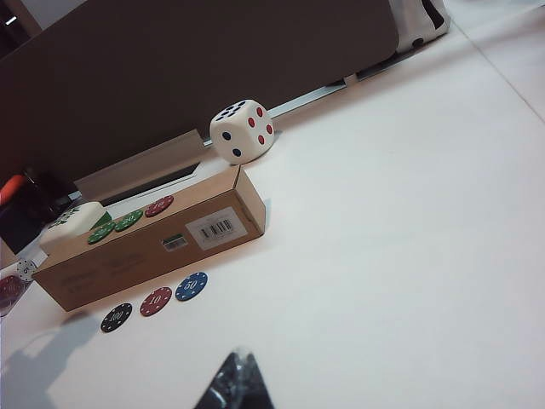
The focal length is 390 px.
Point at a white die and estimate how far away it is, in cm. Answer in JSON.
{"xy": [243, 129], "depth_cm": 61.5}
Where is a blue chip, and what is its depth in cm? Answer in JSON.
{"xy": [192, 285], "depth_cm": 41.6}
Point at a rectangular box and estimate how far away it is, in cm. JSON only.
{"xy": [129, 260], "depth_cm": 46.1}
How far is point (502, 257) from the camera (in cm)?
26.5
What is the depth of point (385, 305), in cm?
27.8
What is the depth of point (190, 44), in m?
0.721
